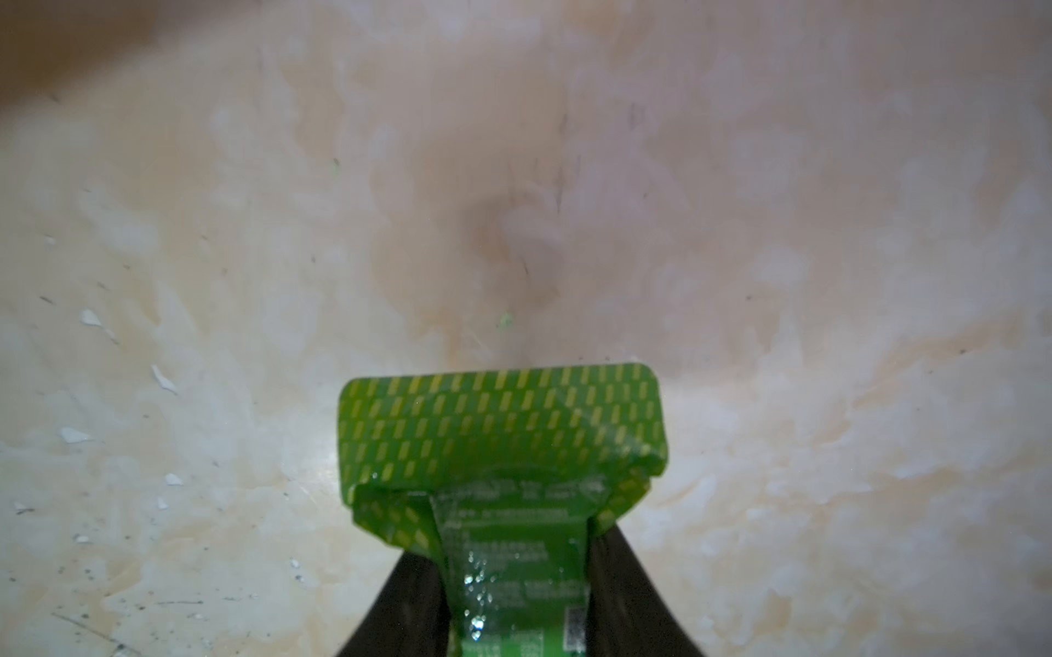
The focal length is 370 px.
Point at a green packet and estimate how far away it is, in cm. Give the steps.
Location: (462, 461)
Opposite edges: (356, 523), (629, 508)
Apparent size = √((629 − 356)² + (523 − 508)²) = 273 px
Physical size ≈ 5.4 cm
Distance = focal length × physical size ÷ apparent size = 370 × 5.4 ÷ 273 = 7.3 cm
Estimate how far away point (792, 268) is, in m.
0.12
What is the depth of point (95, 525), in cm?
14.2
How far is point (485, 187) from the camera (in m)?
0.12
